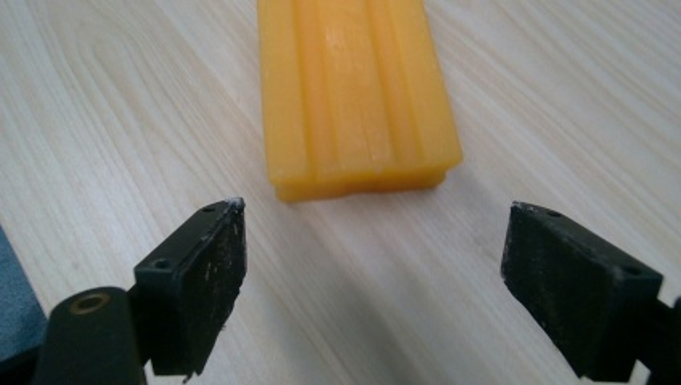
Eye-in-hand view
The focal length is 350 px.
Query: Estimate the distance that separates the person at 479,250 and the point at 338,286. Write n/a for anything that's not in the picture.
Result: n/a
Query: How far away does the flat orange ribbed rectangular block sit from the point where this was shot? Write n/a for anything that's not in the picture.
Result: 5.3 in.
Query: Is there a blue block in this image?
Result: Nope.
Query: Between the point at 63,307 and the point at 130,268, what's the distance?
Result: 3.5 in.
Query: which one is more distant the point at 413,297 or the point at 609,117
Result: The point at 609,117.
